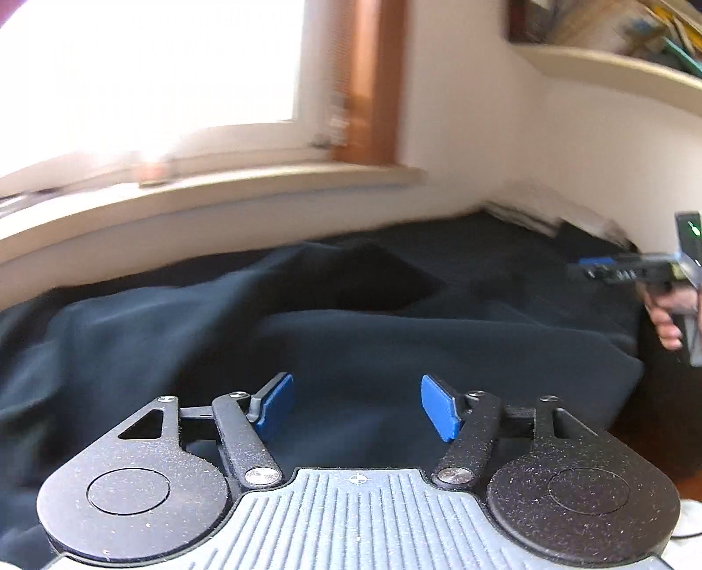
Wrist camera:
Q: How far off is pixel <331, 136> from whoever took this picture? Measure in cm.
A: 53.8 centimetres.
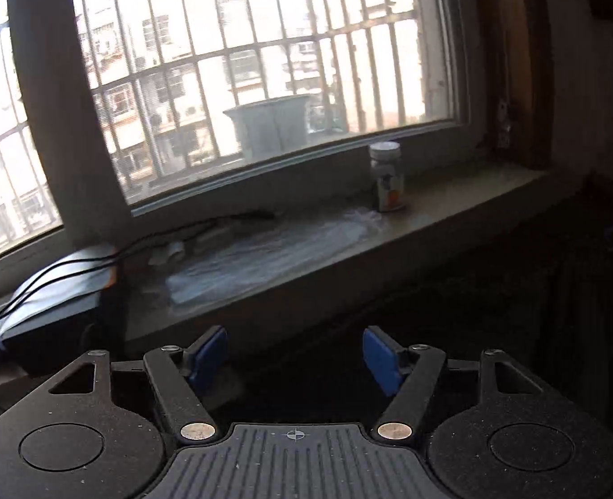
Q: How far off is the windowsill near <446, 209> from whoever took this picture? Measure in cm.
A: 41.4 centimetres.
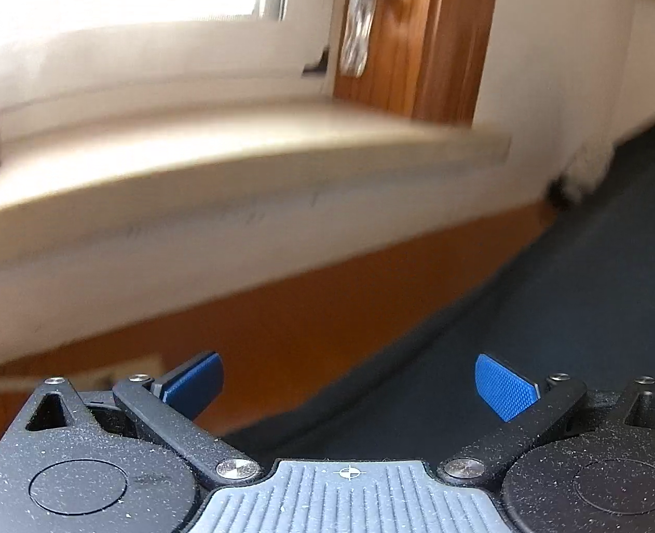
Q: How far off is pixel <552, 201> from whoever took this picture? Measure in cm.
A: 52.6 centimetres.
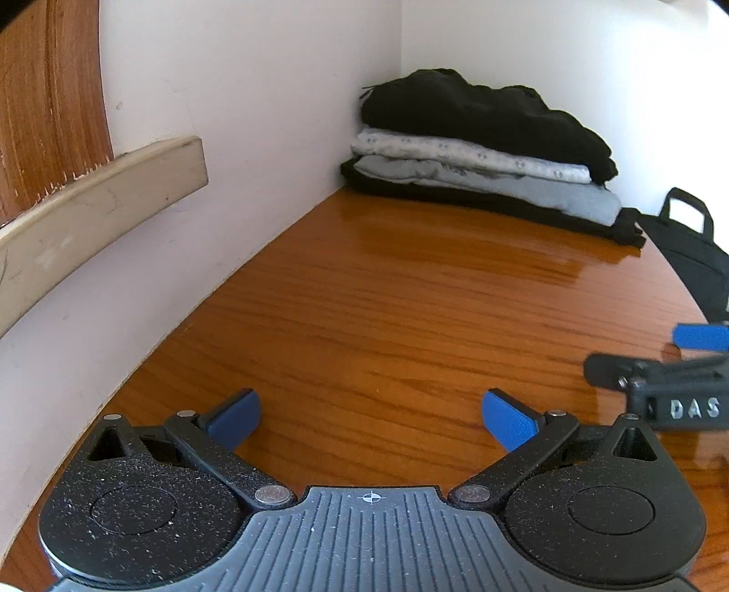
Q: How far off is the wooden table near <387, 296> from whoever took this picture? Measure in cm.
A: 25.1 centimetres.
